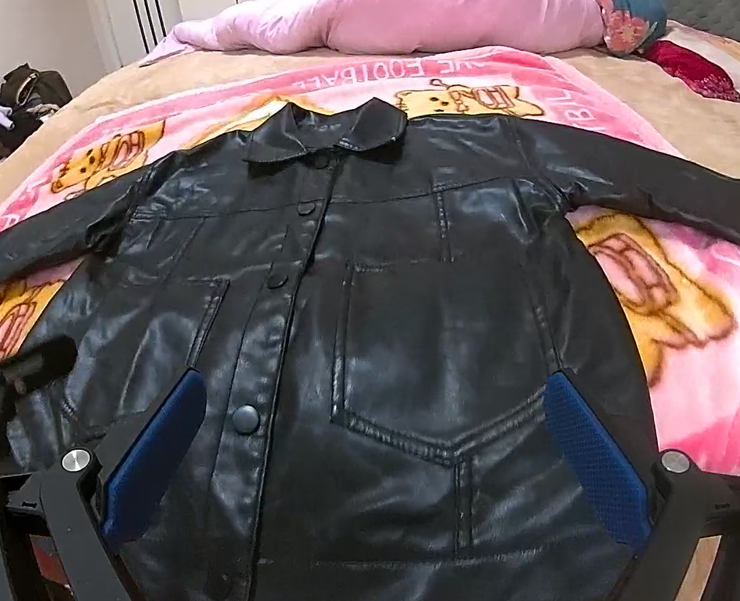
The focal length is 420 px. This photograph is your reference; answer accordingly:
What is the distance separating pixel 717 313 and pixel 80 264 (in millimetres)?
557

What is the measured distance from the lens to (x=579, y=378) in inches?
8.18

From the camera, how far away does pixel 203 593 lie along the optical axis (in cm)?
16.0

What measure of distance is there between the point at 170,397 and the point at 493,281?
0.743 ft

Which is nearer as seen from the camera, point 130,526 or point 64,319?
point 130,526

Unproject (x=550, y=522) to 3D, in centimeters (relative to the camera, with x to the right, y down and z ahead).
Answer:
(8.5, 10.9, 16.7)

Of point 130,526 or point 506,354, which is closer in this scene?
point 130,526

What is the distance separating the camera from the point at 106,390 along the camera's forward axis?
242 millimetres

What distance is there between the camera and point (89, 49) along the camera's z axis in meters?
2.353

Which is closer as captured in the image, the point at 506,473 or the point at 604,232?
the point at 506,473

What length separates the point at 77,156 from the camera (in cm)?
58.5

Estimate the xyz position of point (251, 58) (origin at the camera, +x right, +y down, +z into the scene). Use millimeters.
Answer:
(-348, -690, 1021)

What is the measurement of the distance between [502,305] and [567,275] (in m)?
0.050

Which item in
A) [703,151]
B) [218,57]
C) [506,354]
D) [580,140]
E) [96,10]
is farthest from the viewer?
[96,10]

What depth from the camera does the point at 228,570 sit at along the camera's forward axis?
17.1cm

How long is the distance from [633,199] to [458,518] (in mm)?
287

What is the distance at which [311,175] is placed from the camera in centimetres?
42.5

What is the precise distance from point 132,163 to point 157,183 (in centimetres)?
18.5

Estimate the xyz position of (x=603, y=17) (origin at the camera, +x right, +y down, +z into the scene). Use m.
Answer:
(0.591, -0.692, 0.740)

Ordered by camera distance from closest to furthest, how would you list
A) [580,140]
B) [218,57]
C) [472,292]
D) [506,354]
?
[506,354] < [472,292] < [580,140] < [218,57]

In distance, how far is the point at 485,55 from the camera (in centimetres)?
69.6

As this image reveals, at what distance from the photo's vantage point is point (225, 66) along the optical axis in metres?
0.995

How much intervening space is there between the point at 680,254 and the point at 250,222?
1.286 ft
